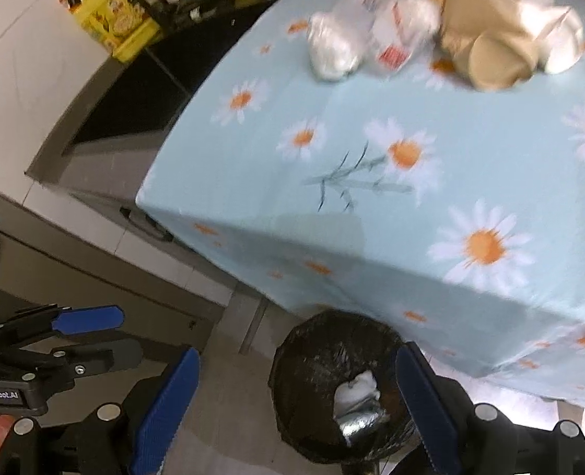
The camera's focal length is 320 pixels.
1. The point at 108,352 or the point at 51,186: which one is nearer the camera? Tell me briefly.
It looks like the point at 108,352 is nearer.
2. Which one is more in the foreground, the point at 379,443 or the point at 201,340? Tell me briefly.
The point at 379,443 is the nearer one.
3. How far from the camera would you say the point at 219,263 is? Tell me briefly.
39.8 centimetres, roughly.
